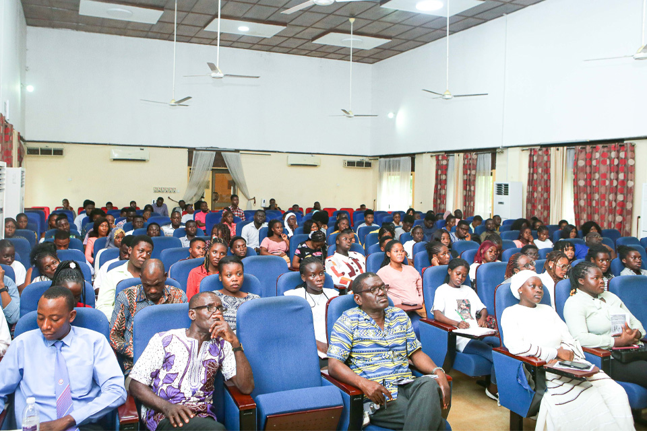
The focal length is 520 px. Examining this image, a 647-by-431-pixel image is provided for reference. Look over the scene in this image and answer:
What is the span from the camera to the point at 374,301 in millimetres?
3285

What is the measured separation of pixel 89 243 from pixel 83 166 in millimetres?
8544

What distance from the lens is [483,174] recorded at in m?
13.6

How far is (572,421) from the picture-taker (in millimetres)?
3355

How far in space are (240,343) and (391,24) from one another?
1194 cm

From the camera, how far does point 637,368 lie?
372 centimetres

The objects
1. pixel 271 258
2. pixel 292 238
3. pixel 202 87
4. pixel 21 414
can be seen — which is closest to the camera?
pixel 21 414

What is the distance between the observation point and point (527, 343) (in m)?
3.60

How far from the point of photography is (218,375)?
9.86 feet

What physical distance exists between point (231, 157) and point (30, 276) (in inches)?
471

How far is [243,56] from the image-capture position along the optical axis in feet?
53.9

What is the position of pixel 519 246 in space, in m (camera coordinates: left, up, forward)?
(-3.05, -0.49, 8.10)

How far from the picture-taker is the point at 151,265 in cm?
356

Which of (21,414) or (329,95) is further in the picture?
(329,95)

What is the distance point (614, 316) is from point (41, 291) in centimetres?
440

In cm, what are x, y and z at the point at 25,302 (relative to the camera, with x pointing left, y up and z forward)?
(215, -62, 375)

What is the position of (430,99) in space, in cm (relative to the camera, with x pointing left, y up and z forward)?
(-311, 337, 1506)

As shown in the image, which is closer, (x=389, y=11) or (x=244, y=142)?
(x=389, y=11)

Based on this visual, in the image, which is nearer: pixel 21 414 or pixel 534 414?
pixel 21 414

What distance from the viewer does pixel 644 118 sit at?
982 cm

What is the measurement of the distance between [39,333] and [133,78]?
13.9m

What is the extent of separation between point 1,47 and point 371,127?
11969 mm

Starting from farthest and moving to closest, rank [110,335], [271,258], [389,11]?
[389,11], [271,258], [110,335]
